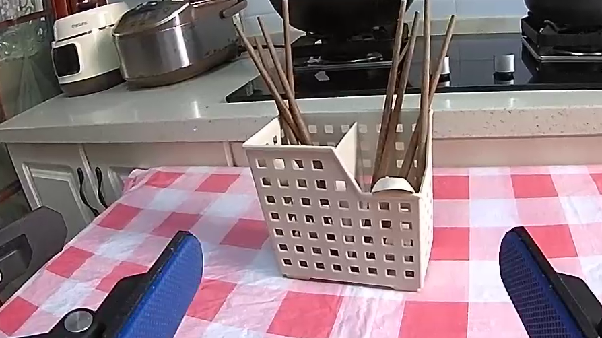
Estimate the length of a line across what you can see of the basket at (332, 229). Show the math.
Physical size ~ 15.8 cm
Edges: (336, 115), (340, 281)
Size in the image = sqrt((340 - 336)**2 + (281 - 115)**2) = 166 px
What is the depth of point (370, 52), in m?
0.762
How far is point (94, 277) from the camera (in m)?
0.403
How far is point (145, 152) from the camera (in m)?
0.687
